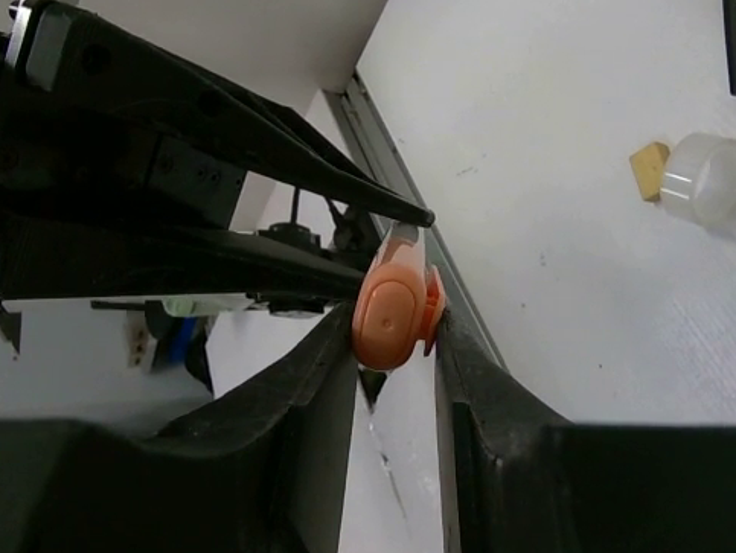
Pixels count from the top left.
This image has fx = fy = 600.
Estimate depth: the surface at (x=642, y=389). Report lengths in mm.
375 millimeters.
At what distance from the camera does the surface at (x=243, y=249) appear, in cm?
18.9 centimeters.
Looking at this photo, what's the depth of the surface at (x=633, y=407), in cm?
38.0 centimeters.
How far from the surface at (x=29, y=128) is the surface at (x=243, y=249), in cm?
6.4 centimeters.
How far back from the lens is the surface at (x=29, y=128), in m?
0.157 meters.
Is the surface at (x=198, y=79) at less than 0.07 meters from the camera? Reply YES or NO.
NO.
